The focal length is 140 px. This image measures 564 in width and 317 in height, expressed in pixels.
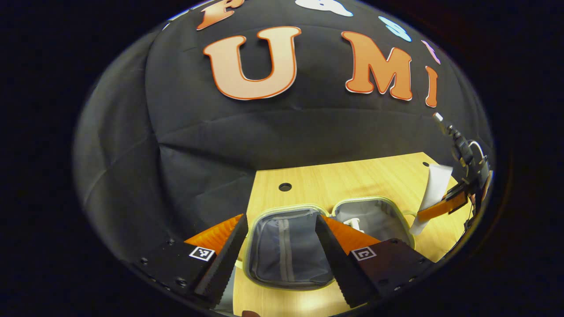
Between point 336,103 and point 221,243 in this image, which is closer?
point 221,243

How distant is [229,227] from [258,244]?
0.292 m

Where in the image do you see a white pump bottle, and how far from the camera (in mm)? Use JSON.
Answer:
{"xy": [354, 224], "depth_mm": 352}

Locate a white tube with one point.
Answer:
[432, 189]

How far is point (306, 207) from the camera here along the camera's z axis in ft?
1.378

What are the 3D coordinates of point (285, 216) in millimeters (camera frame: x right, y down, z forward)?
(13, 203, 420)

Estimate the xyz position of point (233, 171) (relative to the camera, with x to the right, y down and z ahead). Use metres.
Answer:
(-0.246, 0.064, 0.692)

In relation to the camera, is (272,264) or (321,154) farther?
(321,154)

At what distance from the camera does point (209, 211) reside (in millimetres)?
675

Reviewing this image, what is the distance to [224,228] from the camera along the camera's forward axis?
112 mm

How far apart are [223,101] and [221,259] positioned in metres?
0.515

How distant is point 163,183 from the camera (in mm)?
484

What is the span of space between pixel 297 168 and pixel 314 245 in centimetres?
46.1

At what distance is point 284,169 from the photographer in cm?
72.7

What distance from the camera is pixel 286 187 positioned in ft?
2.013

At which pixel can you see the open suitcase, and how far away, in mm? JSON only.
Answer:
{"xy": [288, 258], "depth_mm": 292}

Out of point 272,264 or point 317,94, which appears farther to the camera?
point 317,94

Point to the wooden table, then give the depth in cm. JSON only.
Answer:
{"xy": [343, 180], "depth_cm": 60.1}

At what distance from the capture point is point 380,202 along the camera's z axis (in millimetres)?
379

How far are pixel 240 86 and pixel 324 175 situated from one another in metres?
0.564

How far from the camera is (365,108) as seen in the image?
450 mm
